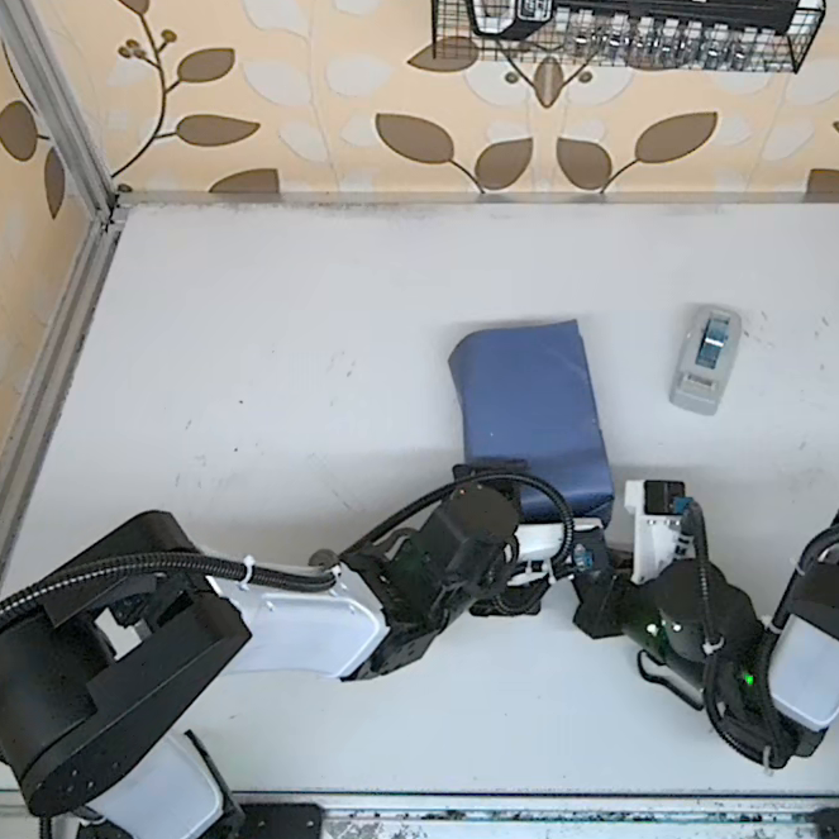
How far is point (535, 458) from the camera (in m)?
0.917
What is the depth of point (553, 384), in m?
0.971
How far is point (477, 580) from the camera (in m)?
0.719
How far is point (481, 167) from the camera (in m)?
1.235
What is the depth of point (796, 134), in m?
1.183
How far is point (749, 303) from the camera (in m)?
1.109
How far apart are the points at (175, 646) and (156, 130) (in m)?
0.860
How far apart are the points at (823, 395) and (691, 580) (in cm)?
40.2
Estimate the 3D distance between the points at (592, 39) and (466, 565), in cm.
50.5
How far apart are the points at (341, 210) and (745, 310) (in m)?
0.529
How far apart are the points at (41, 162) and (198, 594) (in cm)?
82.0
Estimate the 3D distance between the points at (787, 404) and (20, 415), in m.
0.877
